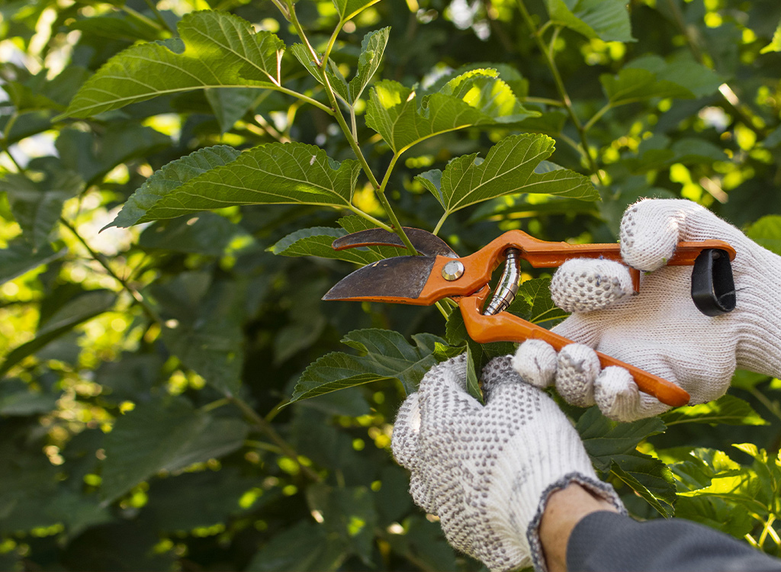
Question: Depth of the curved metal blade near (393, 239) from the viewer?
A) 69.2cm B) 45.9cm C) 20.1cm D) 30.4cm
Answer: B)

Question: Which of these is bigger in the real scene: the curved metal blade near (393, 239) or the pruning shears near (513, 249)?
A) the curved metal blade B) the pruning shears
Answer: B)

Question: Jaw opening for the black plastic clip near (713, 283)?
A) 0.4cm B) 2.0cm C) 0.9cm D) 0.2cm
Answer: B)

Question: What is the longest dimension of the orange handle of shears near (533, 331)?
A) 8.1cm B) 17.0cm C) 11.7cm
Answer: C)

